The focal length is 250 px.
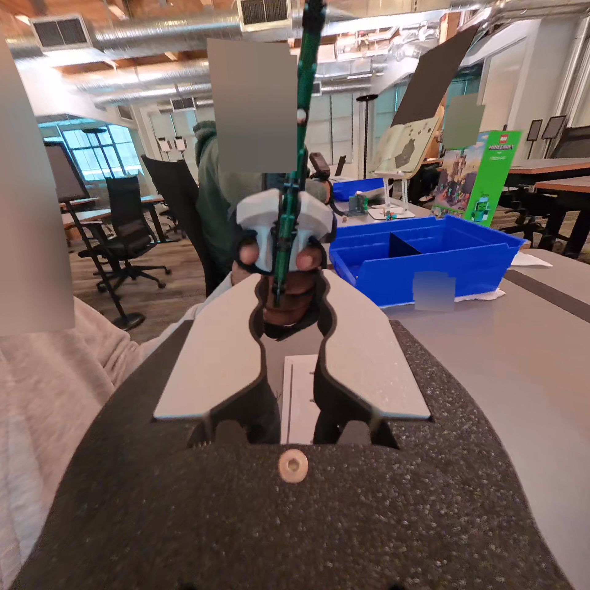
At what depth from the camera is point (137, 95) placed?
497.9 cm

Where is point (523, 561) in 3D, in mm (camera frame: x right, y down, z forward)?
(38, 44, 41)

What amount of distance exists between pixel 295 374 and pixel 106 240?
2.616m

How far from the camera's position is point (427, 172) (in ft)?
12.403

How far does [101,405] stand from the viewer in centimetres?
24.2

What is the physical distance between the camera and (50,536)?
43mm

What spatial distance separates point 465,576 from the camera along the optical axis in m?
0.037

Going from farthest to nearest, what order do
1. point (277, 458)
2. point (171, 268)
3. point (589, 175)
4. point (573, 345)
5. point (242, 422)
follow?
point (171, 268)
point (589, 175)
point (573, 345)
point (242, 422)
point (277, 458)

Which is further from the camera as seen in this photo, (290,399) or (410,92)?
(410,92)

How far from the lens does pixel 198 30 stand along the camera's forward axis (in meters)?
3.393

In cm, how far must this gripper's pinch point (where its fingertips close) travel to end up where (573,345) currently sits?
44.0

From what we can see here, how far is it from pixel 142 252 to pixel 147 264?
99.3 centimetres

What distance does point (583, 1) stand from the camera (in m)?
3.306

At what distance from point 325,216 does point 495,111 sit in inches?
266.97

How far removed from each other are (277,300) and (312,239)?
58 mm

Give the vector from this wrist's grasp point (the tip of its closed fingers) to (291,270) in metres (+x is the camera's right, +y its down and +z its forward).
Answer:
(-0.001, -0.008, 0.042)

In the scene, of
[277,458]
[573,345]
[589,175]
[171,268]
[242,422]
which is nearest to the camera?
[277,458]

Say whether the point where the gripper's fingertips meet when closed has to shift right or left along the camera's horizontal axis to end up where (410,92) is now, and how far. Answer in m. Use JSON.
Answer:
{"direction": "right", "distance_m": 0.475}

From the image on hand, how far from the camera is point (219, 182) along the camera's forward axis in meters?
0.775

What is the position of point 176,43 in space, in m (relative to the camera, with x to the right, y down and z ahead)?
(-1.704, -3.618, 3.561)

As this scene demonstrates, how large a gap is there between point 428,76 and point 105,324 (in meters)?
1.285

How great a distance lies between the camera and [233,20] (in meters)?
3.330

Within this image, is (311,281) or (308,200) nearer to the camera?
(308,200)

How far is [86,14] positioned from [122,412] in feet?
19.384

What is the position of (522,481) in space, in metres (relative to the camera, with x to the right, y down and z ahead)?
(0.195, 0.160, 0.213)

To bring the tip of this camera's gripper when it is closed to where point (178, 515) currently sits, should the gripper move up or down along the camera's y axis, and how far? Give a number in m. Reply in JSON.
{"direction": "down", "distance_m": 0.049}

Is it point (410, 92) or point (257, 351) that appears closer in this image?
point (257, 351)
